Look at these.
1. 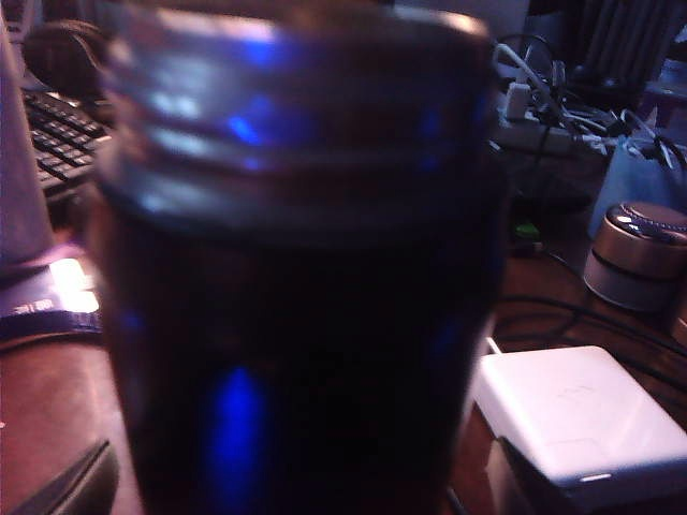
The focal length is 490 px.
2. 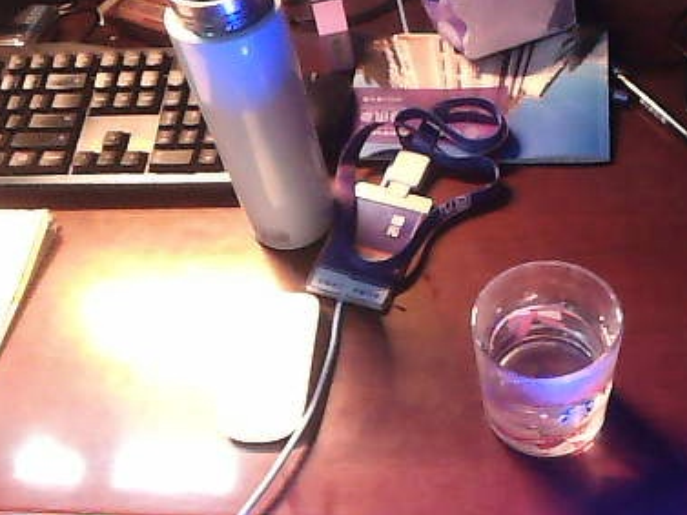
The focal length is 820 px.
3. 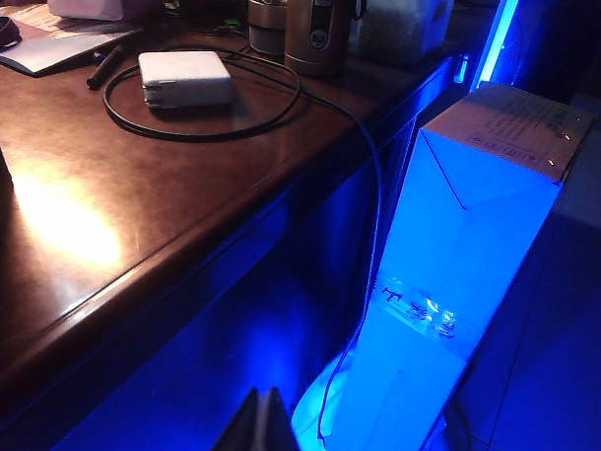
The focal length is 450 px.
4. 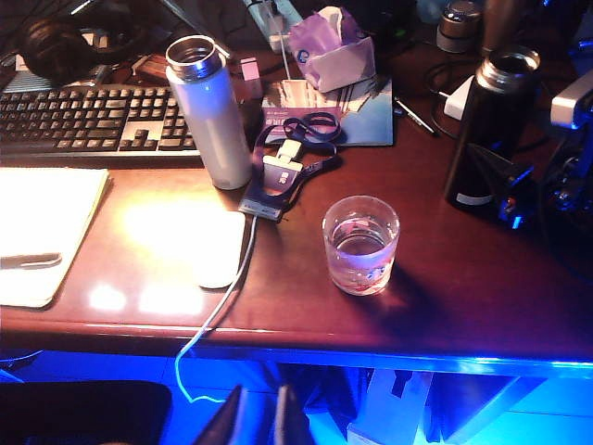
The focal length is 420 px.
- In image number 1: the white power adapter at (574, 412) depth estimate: 0.231 m
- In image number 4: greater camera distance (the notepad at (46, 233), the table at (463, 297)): the notepad
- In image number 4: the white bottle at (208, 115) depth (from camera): 0.489 m
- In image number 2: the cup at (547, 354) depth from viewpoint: 0.455 m
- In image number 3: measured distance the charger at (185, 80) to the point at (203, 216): 0.170 m
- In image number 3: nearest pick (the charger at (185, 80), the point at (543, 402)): the charger at (185, 80)
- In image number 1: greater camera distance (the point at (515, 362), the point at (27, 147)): the point at (27, 147)
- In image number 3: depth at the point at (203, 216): 0.298 m
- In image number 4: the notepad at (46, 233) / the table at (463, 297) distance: 0.537 m
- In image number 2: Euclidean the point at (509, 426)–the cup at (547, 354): 0.047 m
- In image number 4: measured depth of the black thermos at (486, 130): 0.432 m
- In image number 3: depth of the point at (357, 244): 0.844 m
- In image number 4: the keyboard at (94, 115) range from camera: 0.666 m
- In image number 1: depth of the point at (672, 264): 0.334 m
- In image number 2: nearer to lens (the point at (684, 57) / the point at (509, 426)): the point at (509, 426)
